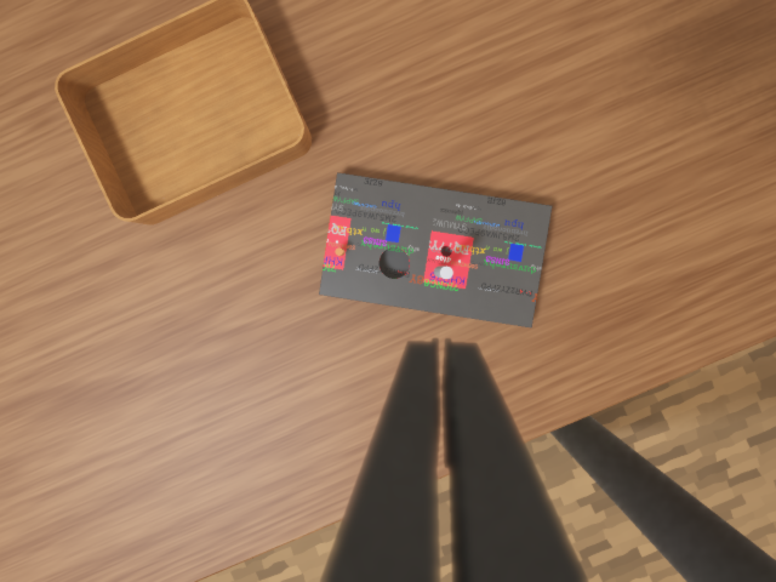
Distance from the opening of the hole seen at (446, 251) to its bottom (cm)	1.4 cm
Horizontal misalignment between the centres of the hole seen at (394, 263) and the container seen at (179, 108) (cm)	20.2 cm
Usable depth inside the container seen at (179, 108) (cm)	3.8 cm
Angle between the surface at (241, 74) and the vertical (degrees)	90 degrees
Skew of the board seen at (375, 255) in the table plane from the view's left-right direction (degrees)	9 degrees
